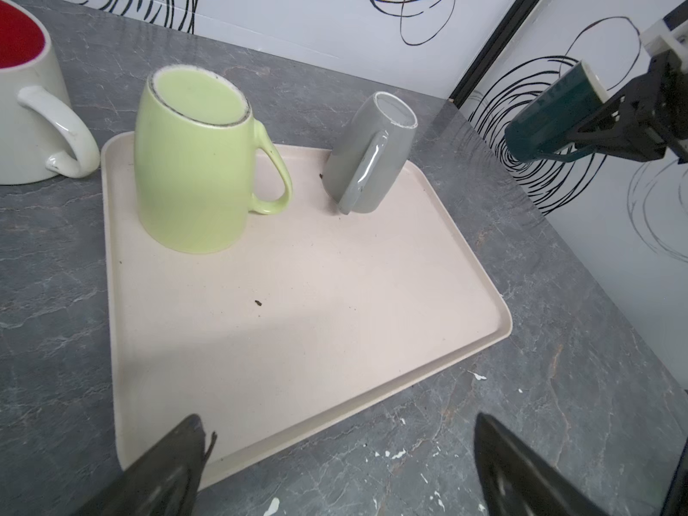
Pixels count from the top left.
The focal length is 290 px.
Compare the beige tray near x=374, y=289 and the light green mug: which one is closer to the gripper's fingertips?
the light green mug

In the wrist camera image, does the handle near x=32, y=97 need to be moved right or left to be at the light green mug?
right

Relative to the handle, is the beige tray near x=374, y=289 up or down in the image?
down

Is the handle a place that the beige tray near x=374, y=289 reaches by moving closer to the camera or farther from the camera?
closer

